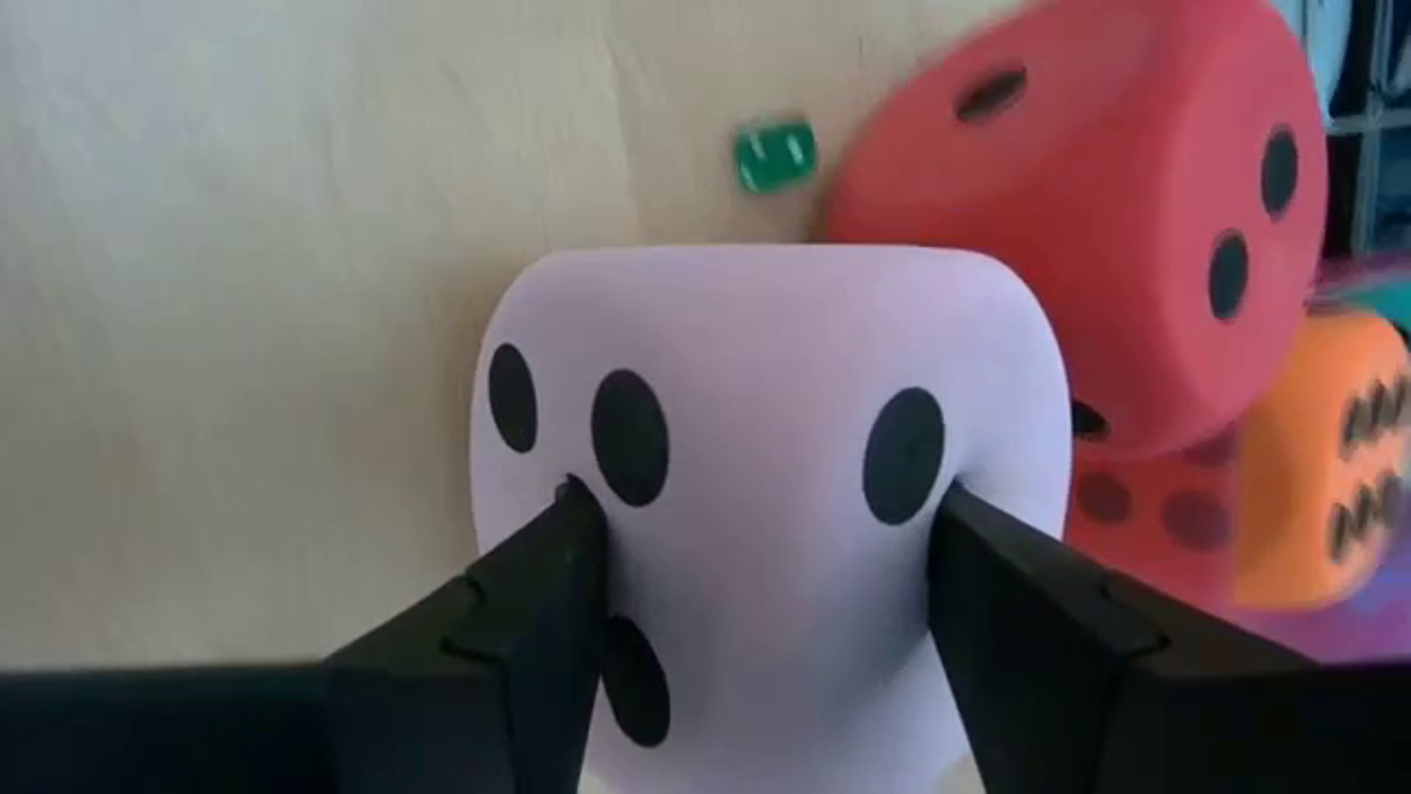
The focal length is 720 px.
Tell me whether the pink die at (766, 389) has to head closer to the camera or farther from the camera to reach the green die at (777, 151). farther
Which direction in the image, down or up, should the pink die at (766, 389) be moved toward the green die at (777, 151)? up
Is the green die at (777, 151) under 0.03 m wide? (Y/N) Y
